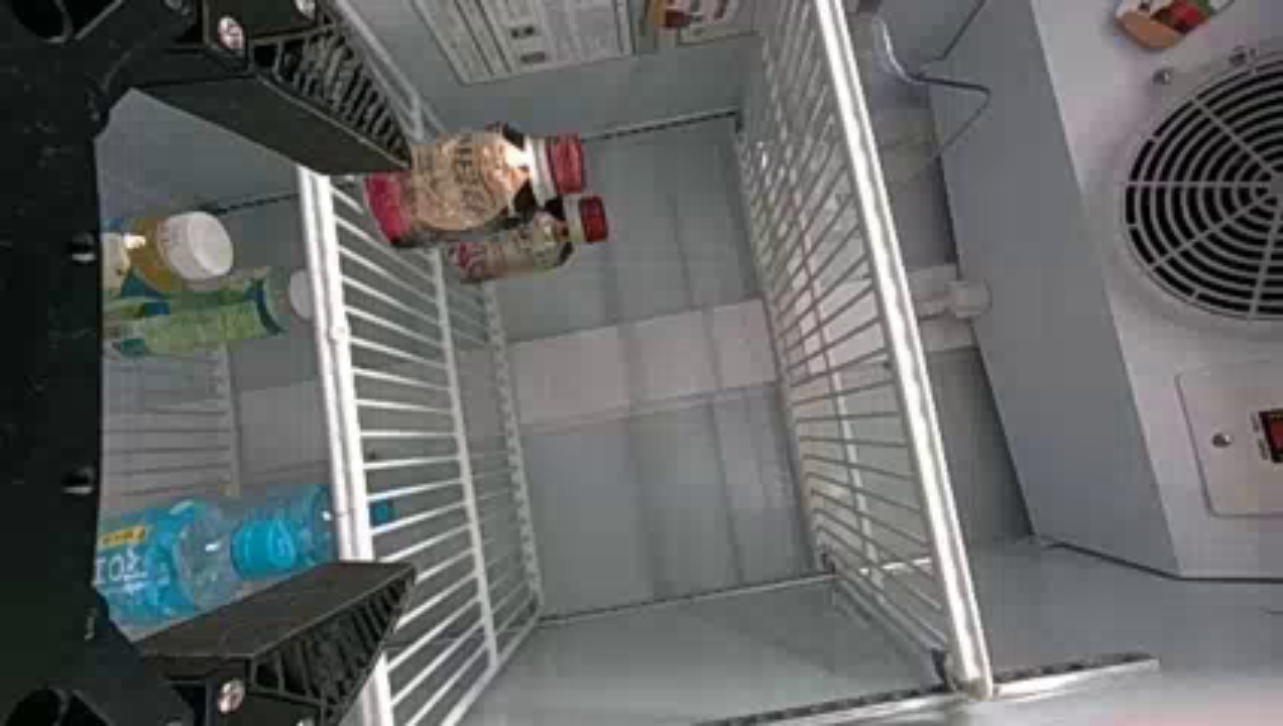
how far away is the bottle seen at 488,173 from the camera in this shot
Report lengths in inches. No need to be exact. Tell me briefly. 15 inches.
Can I get the width of the bottle seen at 488,173, in inches? No need to be exact. Tell me briefly. My estimate is 2 inches.
Report the longest visible dimension of the bottle seen at 488,173. Report lengths in inches. No need to be exact. Tell me briefly. 5 inches or so.
